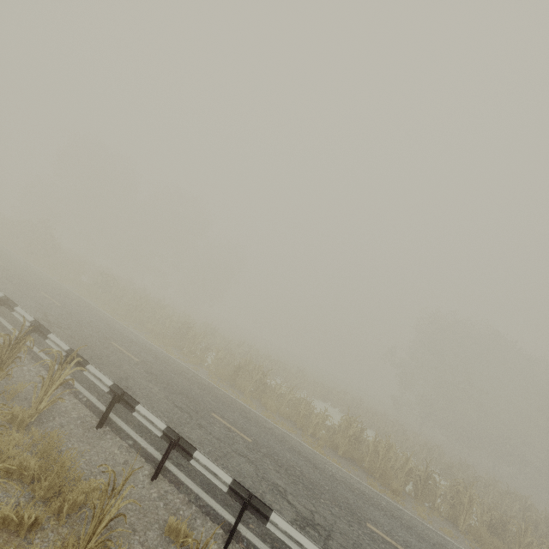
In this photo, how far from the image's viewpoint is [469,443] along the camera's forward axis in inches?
1329

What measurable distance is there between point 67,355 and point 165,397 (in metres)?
3.47

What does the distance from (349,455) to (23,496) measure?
13.3 metres

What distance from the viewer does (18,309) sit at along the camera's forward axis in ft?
30.0

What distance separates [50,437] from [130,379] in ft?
14.9

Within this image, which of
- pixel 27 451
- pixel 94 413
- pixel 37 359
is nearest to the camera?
pixel 27 451

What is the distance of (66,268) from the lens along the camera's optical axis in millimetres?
23578

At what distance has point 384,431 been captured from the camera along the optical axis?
23922mm

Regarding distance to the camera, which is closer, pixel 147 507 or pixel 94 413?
pixel 147 507

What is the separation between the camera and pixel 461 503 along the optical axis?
12.3 metres

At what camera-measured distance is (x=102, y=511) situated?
12.8 feet

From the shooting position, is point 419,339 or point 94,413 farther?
point 419,339

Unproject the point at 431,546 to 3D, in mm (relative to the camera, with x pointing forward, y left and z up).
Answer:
(8633, -4950, -8565)

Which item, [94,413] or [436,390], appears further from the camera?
[436,390]

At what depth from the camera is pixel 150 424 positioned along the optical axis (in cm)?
669

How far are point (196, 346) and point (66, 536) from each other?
15.0 metres

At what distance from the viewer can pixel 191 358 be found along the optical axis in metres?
17.3

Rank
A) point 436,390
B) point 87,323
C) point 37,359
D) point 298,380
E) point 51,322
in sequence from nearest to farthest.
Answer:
1. point 37,359
2. point 51,322
3. point 87,323
4. point 298,380
5. point 436,390

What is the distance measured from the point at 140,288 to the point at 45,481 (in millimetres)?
27134
